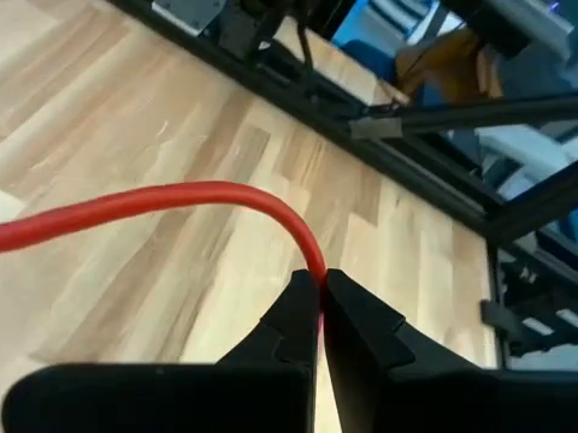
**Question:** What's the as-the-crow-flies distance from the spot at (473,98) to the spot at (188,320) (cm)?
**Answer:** 100.2 centimetres

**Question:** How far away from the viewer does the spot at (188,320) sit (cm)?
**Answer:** 25.0 centimetres

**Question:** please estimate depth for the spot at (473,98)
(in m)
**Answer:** 1.012 metres

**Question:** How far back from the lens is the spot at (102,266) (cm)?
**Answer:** 24.0 centimetres

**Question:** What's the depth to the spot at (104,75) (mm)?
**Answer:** 318 millimetres

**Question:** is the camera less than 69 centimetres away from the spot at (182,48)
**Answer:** yes

